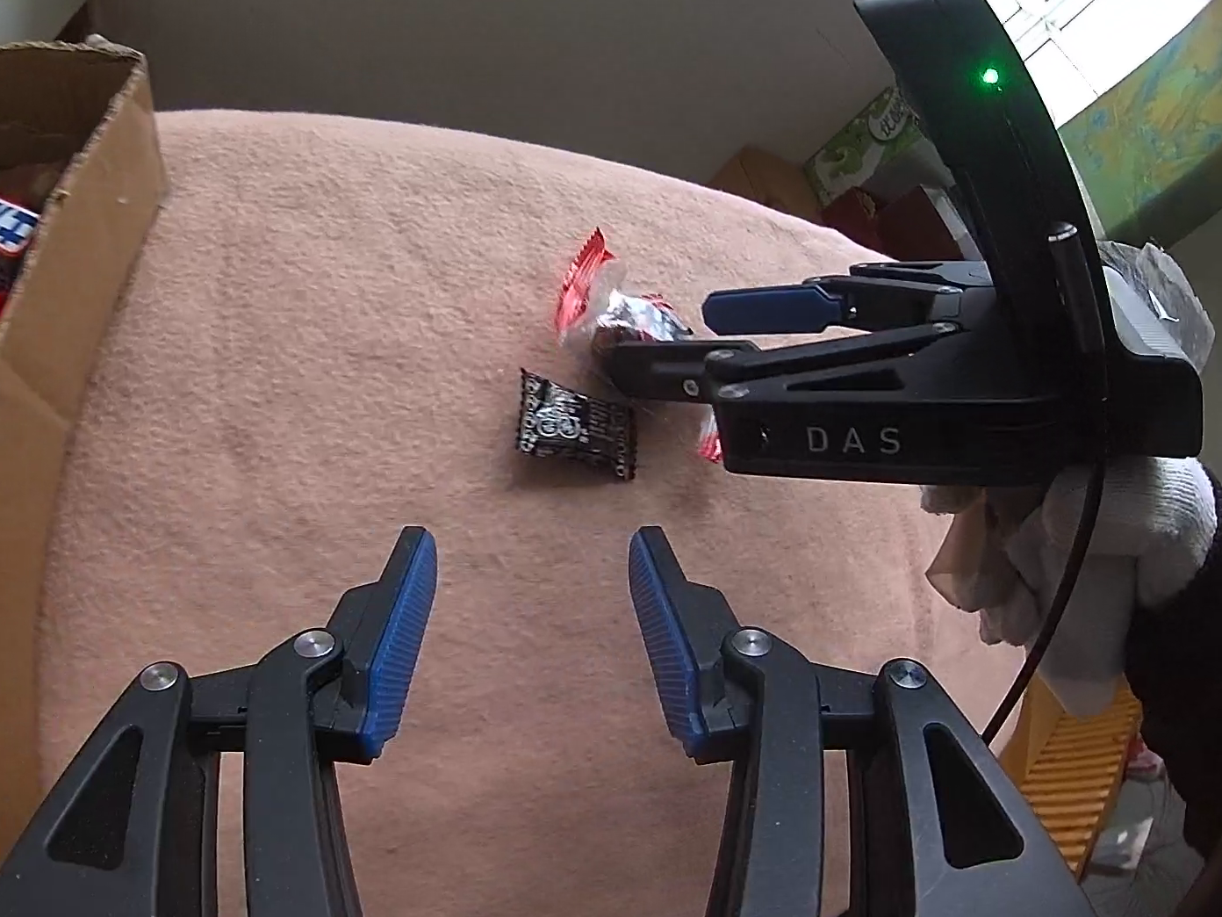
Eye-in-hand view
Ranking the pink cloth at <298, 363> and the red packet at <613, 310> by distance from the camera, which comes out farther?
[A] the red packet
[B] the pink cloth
A
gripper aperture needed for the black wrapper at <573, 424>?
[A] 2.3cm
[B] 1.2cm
A
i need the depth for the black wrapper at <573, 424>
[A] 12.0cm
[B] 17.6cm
B
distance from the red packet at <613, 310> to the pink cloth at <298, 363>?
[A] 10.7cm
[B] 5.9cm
A
